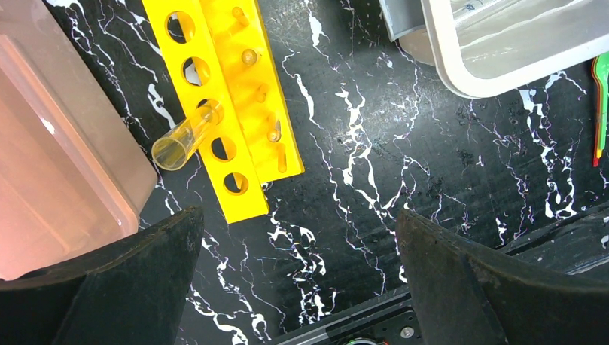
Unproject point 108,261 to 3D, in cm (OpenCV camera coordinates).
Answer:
(-5.0, 2.3, 8.3)

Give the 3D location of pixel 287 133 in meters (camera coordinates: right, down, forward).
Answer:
(-0.018, -0.041, 0.345)

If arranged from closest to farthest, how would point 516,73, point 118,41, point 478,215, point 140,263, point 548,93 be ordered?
point 140,263 < point 516,73 < point 118,41 < point 548,93 < point 478,215

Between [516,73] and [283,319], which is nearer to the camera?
[516,73]

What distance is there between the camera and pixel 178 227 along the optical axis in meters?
0.119

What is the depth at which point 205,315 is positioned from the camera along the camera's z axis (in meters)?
0.441

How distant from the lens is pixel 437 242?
104 millimetres

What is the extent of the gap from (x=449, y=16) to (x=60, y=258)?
294 mm

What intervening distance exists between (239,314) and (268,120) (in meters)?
0.275

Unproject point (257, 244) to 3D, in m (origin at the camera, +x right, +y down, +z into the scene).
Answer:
(-0.058, 0.090, 0.406)

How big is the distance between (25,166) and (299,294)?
0.336 metres

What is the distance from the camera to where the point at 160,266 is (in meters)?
0.105

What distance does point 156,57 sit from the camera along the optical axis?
0.322m

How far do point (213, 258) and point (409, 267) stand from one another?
12.89 inches

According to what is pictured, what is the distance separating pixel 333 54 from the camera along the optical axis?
333mm

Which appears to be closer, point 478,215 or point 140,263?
point 140,263

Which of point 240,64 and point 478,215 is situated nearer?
point 240,64

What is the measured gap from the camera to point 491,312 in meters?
0.075

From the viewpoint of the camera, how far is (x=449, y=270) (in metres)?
0.096

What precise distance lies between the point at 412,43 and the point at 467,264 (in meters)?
0.281

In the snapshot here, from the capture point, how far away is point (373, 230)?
0.411 metres

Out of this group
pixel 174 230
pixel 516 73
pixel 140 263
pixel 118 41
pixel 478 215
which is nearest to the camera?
pixel 140 263

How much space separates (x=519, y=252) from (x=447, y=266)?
0.436 m
